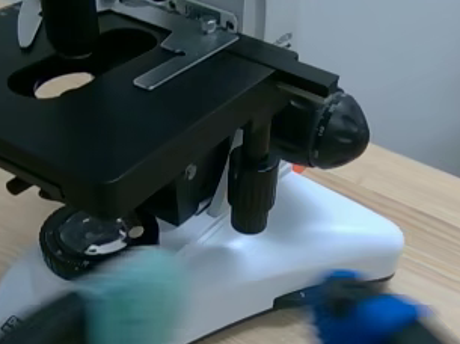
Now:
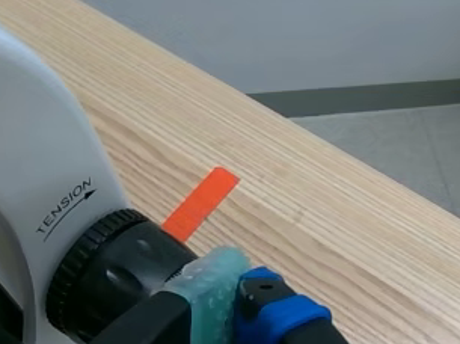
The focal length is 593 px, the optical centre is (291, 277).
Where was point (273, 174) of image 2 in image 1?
hidden
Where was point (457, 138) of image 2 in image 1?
hidden
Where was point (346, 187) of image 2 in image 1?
[390, 166]
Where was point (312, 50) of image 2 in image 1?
hidden
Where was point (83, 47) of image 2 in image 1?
hidden
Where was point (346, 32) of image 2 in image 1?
hidden
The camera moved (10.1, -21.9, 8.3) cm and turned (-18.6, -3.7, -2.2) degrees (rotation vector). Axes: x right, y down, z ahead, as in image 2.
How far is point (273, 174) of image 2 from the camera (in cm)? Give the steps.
In image 1: hidden, so can't triangulate
Depth by eye: about 42.6 cm
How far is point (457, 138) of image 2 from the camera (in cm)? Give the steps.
In image 1: hidden, so can't triangulate
Depth by eye: about 150.0 cm
